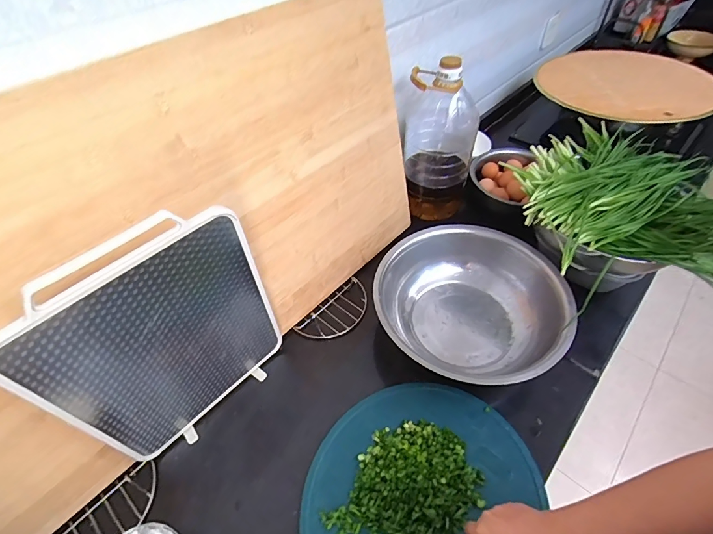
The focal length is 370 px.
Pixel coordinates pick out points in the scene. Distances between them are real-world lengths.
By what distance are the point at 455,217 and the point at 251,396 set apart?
25.89 inches

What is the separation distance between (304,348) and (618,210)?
0.644 metres

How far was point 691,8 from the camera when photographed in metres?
1.604

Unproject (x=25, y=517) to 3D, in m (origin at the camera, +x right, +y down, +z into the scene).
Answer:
(-0.446, 0.338, 0.502)

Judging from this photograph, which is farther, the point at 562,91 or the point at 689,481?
the point at 562,91

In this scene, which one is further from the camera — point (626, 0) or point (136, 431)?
point (626, 0)

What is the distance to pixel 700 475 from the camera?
31.7cm

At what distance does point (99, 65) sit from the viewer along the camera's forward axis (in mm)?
391

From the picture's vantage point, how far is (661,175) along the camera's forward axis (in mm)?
752

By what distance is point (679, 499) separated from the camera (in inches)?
12.60

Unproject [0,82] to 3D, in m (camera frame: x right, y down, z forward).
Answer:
(-0.342, -0.177, 0.359)

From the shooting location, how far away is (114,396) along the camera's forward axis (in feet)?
1.563

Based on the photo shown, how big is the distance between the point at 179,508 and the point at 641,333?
65.15 inches

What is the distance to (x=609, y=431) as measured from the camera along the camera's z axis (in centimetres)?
127.2

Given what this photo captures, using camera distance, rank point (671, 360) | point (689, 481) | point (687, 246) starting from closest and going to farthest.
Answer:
point (689, 481) < point (687, 246) < point (671, 360)

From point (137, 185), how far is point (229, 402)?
0.396m

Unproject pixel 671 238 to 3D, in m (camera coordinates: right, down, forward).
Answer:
(0.552, -0.050, 0.655)

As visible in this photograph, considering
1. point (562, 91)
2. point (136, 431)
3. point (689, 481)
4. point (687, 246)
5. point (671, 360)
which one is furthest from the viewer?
point (671, 360)

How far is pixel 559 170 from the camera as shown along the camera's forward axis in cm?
76.5

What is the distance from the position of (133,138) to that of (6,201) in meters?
0.139

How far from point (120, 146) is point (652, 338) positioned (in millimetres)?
1781

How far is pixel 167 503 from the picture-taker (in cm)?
56.1
